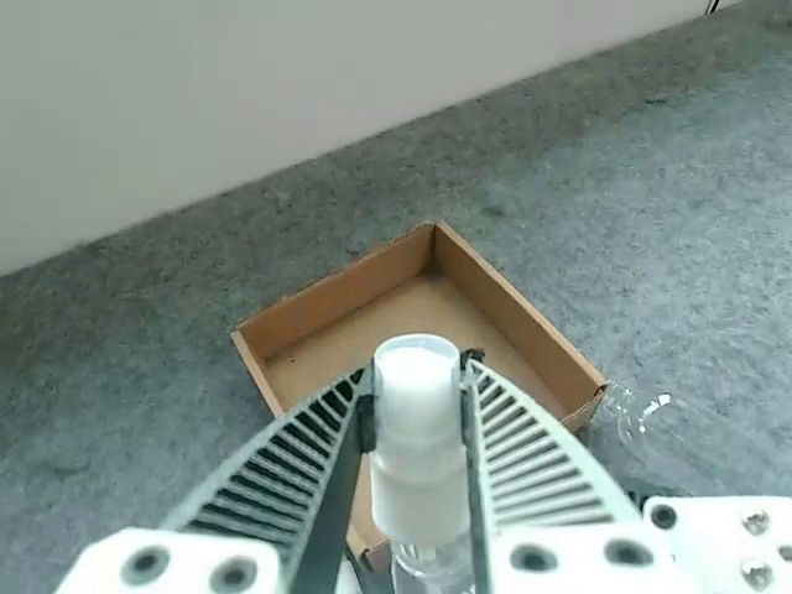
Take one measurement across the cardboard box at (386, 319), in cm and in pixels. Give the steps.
Physical span ≈ 17.6 cm
Opposite edges: (257, 313), (555, 329)
Apparent span = √((555 - 257)² + (329 - 313)²) = 298 px
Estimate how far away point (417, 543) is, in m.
0.135
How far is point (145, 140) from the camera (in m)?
0.416
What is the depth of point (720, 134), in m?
0.466
